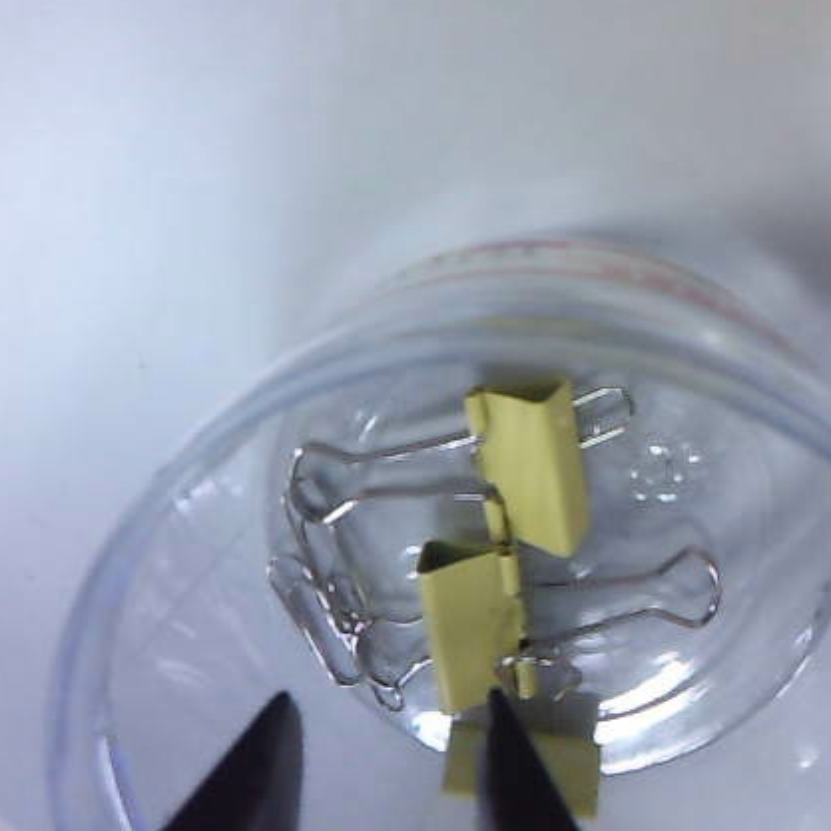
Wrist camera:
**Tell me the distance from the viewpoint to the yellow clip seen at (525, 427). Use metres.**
0.140

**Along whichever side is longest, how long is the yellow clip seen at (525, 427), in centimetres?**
2.5

